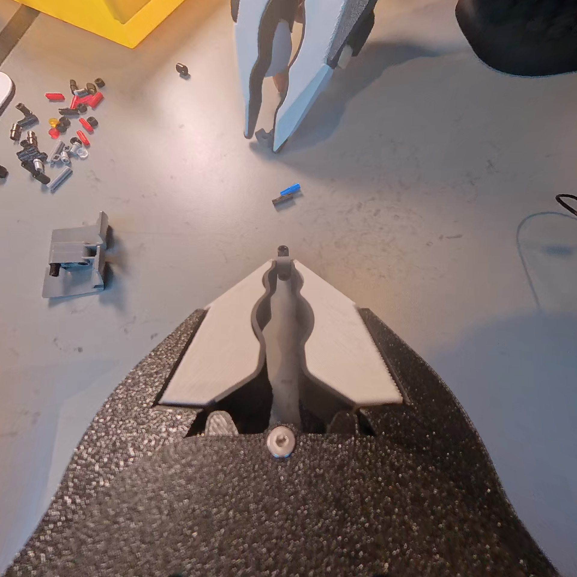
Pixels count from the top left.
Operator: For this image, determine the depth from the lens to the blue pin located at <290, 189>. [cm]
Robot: Roughly 18.4 cm.
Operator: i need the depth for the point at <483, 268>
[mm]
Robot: 162 mm from the camera.
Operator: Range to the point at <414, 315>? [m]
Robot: Somewhere near 0.157 m.
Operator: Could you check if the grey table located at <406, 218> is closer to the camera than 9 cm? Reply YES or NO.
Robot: NO.
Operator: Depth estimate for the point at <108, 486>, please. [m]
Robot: Estimated at 0.048 m.
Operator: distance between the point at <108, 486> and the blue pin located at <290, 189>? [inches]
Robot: Just about 7.1 in.
